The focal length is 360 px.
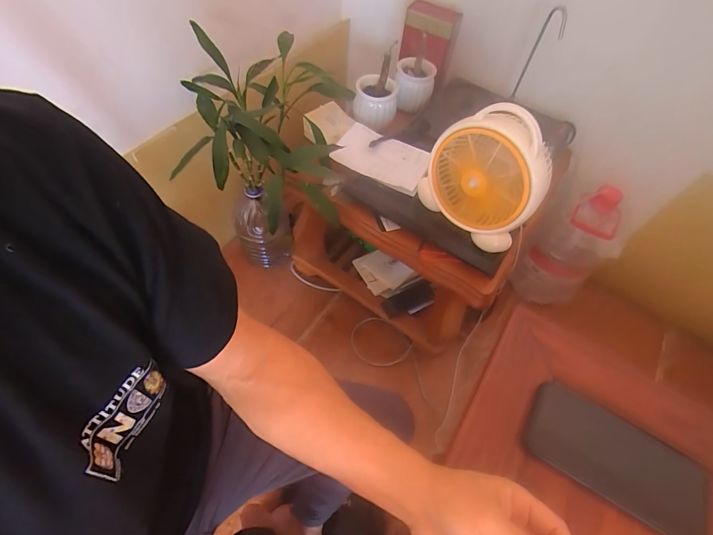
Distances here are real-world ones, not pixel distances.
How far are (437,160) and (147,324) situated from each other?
61.6 cm

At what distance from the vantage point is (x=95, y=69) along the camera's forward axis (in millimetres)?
684

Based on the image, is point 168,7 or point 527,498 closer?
point 527,498

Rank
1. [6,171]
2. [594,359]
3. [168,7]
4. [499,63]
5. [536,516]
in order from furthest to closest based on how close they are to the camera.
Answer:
[499,63], [168,7], [594,359], [536,516], [6,171]

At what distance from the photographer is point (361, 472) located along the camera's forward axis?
0.308 metres

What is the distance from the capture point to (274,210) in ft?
2.216

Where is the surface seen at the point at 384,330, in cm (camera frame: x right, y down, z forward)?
(8.6, 19.3, 111.0)

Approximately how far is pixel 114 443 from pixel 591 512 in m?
0.406

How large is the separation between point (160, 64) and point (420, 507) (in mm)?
893

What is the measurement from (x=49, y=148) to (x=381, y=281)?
95.1 cm

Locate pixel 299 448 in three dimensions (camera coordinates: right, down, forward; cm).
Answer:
(-5.2, 16.6, 32.8)

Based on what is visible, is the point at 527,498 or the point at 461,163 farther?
the point at 461,163

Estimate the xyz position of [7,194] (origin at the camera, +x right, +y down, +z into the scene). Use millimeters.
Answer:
(-164, -35, 169)

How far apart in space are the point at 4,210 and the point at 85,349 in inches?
3.21

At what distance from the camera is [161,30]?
27.93 inches

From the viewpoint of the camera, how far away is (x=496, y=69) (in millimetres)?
1068

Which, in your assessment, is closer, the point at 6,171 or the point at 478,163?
the point at 6,171

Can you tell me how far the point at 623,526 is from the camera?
32.8 centimetres

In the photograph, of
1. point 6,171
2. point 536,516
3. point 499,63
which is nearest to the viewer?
point 6,171

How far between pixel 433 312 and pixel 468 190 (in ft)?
1.575

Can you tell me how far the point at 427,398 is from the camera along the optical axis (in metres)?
1.043

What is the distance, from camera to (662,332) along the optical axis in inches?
49.23

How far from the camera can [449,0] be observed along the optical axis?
1.156 meters
